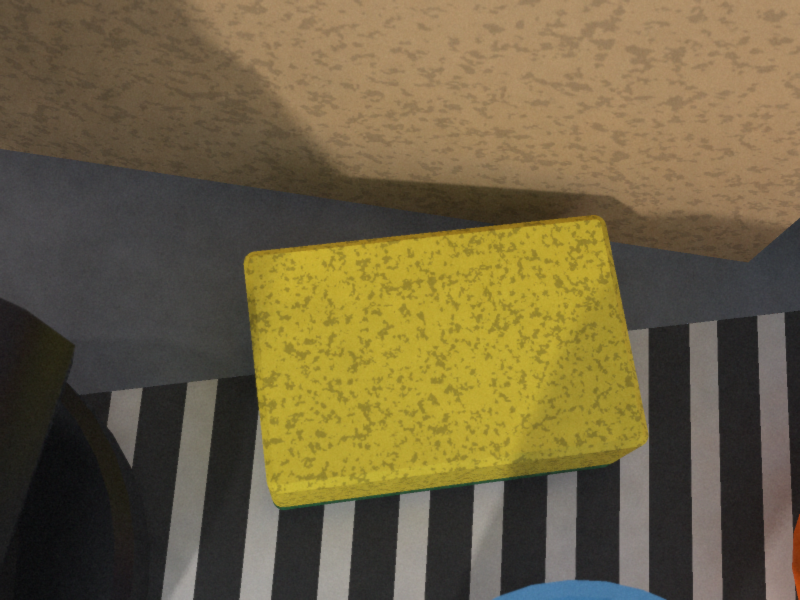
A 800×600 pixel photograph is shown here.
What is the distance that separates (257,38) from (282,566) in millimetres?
142

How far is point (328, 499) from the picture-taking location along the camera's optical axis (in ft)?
0.979

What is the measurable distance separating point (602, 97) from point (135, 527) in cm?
15.4

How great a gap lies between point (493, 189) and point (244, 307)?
8.0 centimetres

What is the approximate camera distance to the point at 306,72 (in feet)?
0.861

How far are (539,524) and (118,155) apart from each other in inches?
6.33

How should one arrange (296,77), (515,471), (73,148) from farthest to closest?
(73,148) > (515,471) > (296,77)

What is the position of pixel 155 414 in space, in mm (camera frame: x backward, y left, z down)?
(-314, 69, 32)

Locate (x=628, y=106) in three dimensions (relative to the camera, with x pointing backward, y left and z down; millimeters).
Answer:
(-257, -53, -45)

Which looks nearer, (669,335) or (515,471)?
(515,471)

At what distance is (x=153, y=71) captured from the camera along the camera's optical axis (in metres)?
0.272

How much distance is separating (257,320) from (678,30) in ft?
0.407

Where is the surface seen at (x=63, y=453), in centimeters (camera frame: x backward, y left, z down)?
(-27.4, 8.3, 3.8)

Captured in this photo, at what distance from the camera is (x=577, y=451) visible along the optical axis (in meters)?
0.280

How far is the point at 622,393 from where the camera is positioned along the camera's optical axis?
28.4 centimetres

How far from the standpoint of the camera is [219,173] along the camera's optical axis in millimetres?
329

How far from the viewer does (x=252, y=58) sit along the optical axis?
0.851 feet

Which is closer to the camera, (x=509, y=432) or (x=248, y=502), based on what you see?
(x=509, y=432)

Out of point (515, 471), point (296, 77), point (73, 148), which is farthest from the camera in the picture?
point (73, 148)

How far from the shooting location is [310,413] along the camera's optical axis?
10.90 inches

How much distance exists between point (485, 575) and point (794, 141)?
5.52 inches

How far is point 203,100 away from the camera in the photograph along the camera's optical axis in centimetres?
28.4
